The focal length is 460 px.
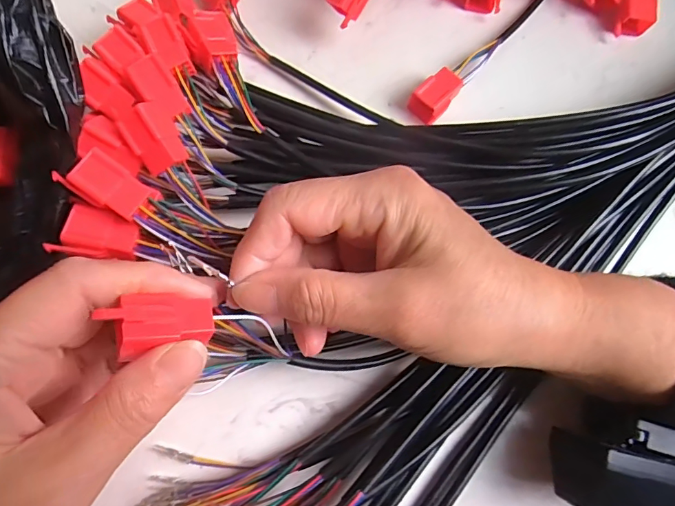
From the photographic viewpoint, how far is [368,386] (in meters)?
0.235

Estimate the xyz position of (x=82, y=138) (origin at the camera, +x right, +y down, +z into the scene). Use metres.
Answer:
(-0.120, -0.054, 0.212)

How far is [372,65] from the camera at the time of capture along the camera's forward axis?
0.298 m

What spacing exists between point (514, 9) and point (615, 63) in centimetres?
7.4

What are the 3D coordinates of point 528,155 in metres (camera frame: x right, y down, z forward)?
(0.106, -0.054, 0.260)

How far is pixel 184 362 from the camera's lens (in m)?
0.150

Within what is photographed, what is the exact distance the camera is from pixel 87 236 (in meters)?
0.199

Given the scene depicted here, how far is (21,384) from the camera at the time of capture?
134mm

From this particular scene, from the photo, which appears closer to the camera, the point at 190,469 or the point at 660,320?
the point at 660,320

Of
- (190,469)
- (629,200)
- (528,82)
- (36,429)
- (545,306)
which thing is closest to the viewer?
(36,429)

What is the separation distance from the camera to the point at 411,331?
156 mm

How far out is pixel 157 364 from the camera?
0.481 feet

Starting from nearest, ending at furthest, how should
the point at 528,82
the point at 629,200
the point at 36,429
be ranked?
1. the point at 36,429
2. the point at 629,200
3. the point at 528,82

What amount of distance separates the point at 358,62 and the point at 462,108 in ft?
0.240

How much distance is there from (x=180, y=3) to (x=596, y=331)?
27.4cm

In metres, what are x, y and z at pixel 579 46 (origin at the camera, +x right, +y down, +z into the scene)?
(0.159, -0.137, 0.311)

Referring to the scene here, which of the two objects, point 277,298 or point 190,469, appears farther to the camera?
point 190,469

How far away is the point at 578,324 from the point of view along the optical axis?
0.168 metres

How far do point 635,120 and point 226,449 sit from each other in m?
0.273

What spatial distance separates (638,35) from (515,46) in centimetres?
8.4

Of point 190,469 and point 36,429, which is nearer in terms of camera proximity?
point 36,429

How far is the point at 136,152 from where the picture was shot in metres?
0.215

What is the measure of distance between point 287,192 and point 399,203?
0.040 meters
